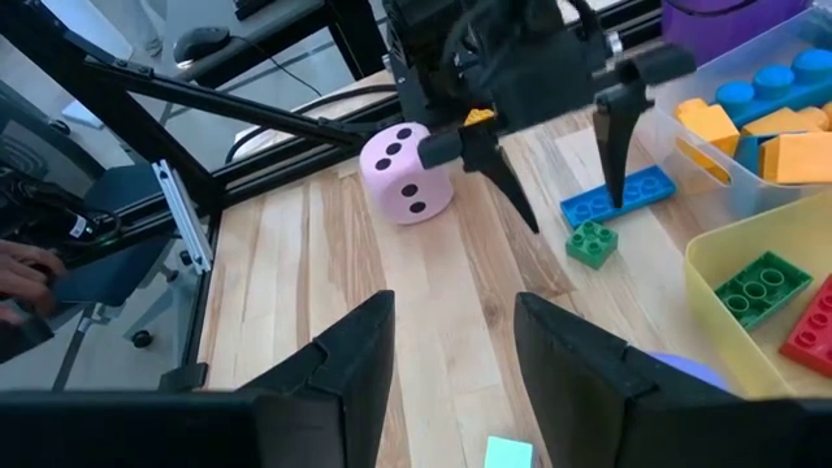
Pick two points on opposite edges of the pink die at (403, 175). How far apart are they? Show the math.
Actual size ≈ 10.3 cm
Edges: (384, 130), (423, 220)
Size in pixels = √((423 − 384)² + (220 − 130)²) = 98 px
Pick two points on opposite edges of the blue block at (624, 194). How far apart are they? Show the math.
Actual size ≈ 9.7 cm
Edges: (566, 217), (668, 178)
Size in pixels = √((668 − 566)² + (217 − 178)²) = 109 px
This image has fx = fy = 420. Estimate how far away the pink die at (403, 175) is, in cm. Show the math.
Depth = focal length × actual size ÷ size in pixels = 420 × 10.3 ÷ 98 = 44.1 cm
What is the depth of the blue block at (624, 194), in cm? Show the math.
Depth = focal length × actual size ÷ size in pixels = 420 × 9.7 ÷ 109 = 37.4 cm
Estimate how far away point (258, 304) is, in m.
0.48
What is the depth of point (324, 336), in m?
0.08
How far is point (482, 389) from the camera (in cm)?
34.6
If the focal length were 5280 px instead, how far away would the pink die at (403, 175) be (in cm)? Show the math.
Depth = focal length × actual size ÷ size in pixels = 5280 × 10.3 ÷ 98 = 554.9 cm
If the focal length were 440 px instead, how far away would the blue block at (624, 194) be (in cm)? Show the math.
Depth = focal length × actual size ÷ size in pixels = 440 × 9.7 ÷ 109 = 39.2 cm
